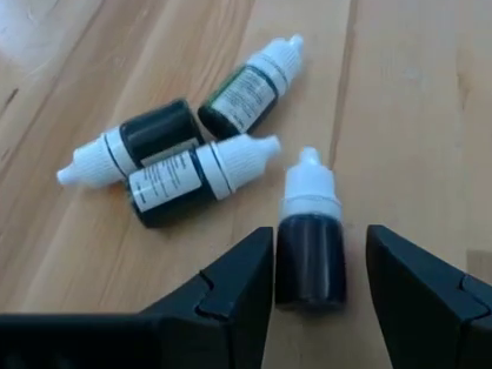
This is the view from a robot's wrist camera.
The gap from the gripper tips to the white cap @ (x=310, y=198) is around 15 mm.
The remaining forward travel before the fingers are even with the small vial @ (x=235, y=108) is 27 mm.
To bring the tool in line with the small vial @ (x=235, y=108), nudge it left.
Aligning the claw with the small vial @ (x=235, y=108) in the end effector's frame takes 27 mm to the left and 35 mm up.
